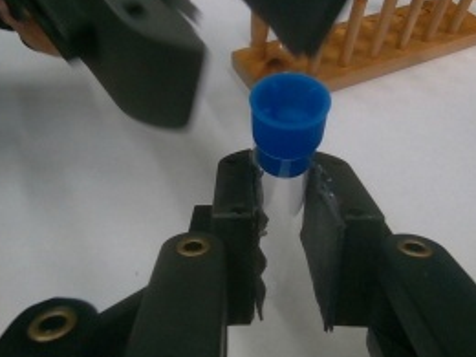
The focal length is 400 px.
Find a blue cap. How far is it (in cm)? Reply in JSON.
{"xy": [290, 118], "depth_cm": 6.9}
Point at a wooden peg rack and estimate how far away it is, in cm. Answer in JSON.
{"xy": [365, 46], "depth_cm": 34.3}
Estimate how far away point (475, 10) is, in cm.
41.9
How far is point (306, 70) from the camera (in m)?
0.314
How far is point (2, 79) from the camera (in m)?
0.340
